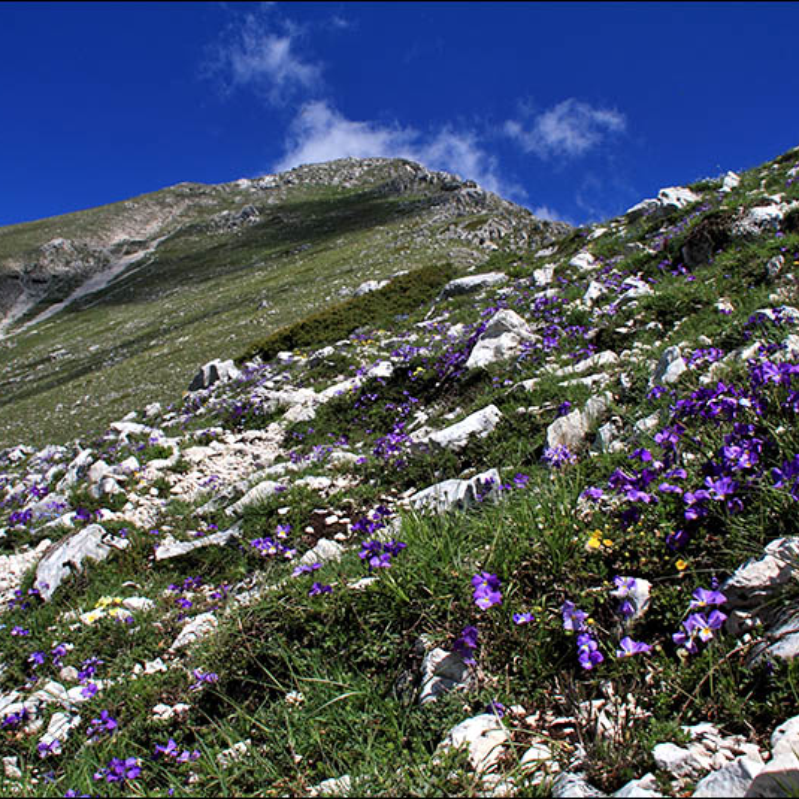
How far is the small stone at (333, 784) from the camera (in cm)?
260.7
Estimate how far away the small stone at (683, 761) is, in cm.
214.6
